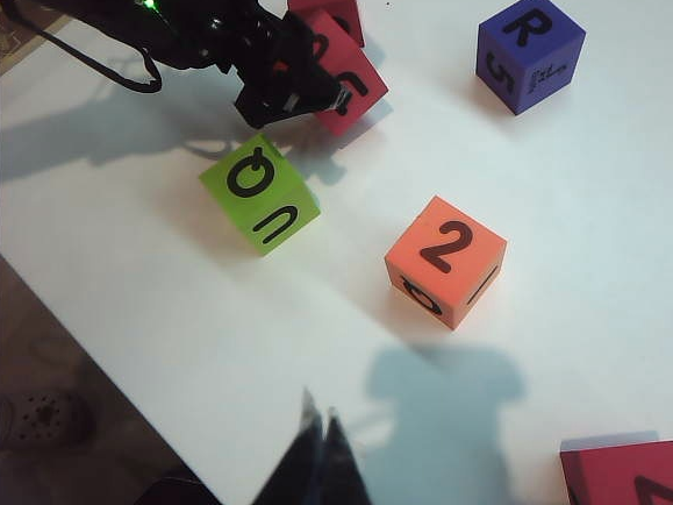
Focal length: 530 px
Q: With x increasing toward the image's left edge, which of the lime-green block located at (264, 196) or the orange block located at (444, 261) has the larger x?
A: the lime-green block
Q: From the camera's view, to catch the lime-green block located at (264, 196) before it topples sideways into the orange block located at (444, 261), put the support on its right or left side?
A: right
